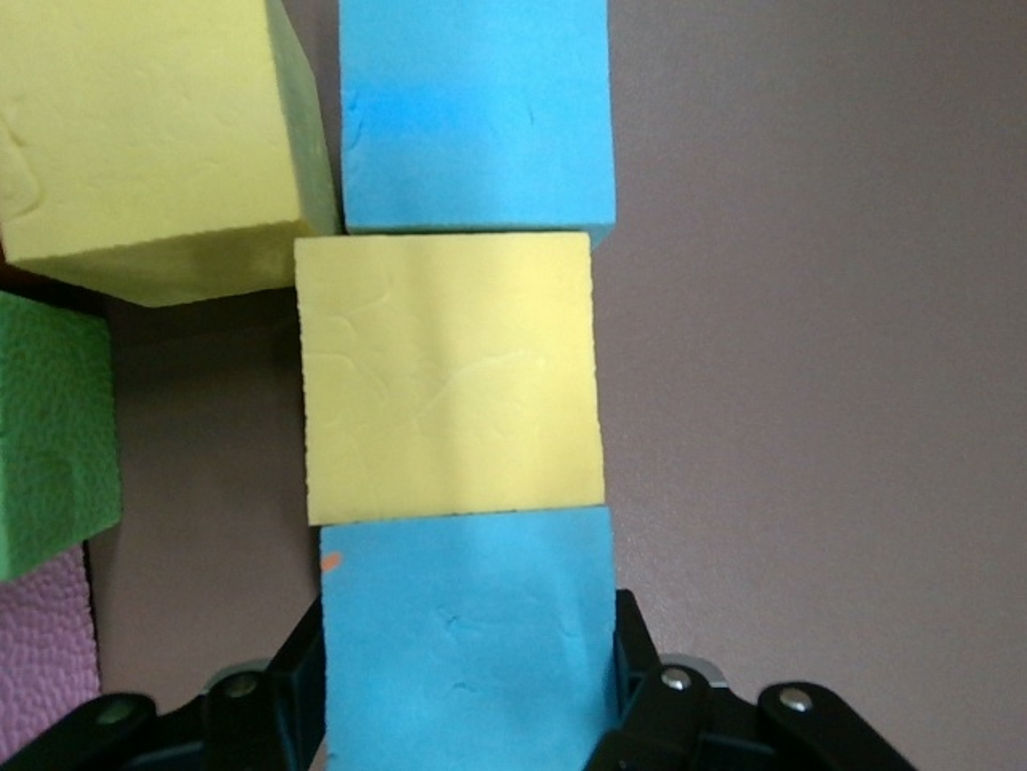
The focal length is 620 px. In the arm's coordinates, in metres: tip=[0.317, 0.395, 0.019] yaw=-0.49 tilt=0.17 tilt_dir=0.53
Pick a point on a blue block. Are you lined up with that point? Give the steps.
Blue block: at (466, 619)
Spot straight below the gripper: (476, 614)
Offset right in the image ~ -0.003 m
Offset up in the image ~ 0.012 m
Image right, in the arm's axes = (cos(yaw), sin(yaw)) = (cos(-0.49), sin(-0.49)) = (0.882, -0.471)
Image up, in the arm's axes = (-sin(yaw), cos(yaw)) = (0.471, 0.882)
Move = offset right * image right + offset up * image up = -0.003 * (0.882, -0.471) + 0.012 * (0.471, 0.882) = (0.003, 0.012) m
Target = tip + move = (0.317, 0.395) + (0.003, 0.012) = (0.320, 0.407) m
Length of the move = sqrt(0.003**2 + 0.012**2) = 0.012 m
Lined up (within 0.02 m)? 0.012 < 0.02, so yes
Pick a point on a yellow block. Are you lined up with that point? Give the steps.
Yellow block: at (450, 378)
Spot straight below the gripper: (476, 614)
Offset right in the image ~ -0.006 m
Offset up in the image ~ 0.062 m
Image right, in the arm's axes = (cos(yaw), sin(yaw)) = (cos(-0.49), sin(-0.49)) = (0.882, -0.471)
Image up, in the arm's axes = (-sin(yaw), cos(yaw)) = (0.471, 0.882)
Move = offset right * image right + offset up * image up = -0.006 * (0.882, -0.471) + 0.062 * (0.471, 0.882) = (0.024, 0.058) m
Target = tip + move = (0.317, 0.395) + (0.024, 0.058) = (0.341, 0.453) m
Length of the move = sqrt(0.024**2 + 0.058**2) = 0.063 m
Lined up (within 0.02 m)? 0.063 >= 0.02, so no
